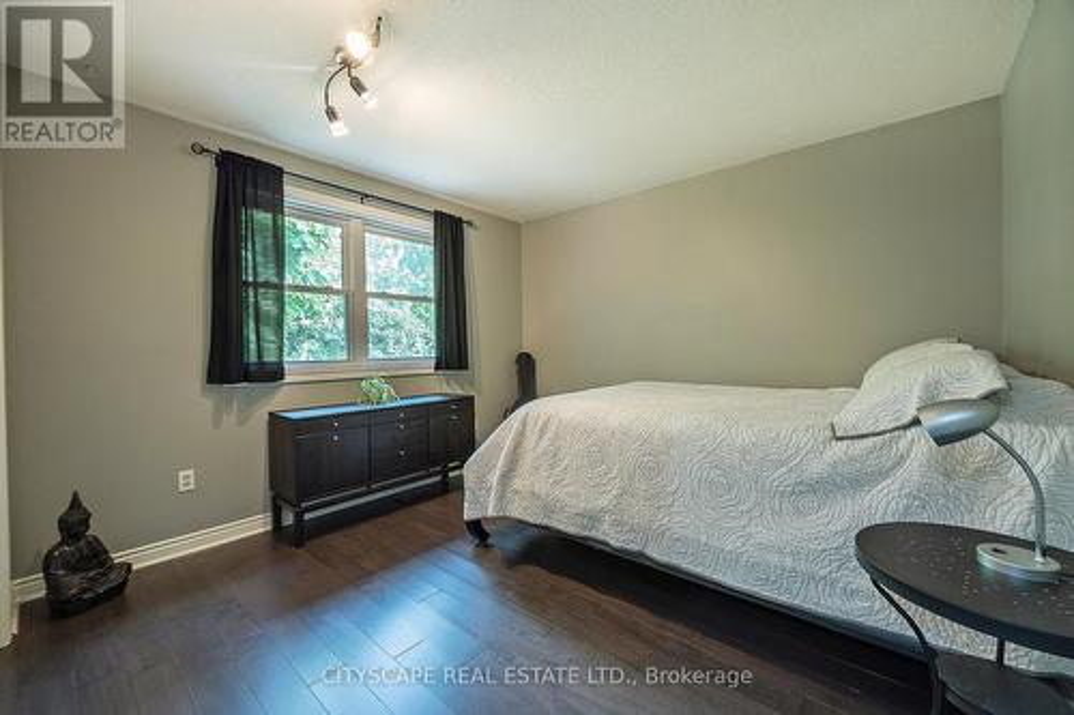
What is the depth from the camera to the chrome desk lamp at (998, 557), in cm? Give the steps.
Opposite edges: (957, 399), (1034, 580)
Real size across the view ≈ 40.4 cm
Size in the image = √((1034 - 957)² + (580 - 399)²) = 197 px
Focal length ≈ 440 px
Distance = focal length × real size / size in the image = 440 × 40.4 / 197 = 90.2 cm
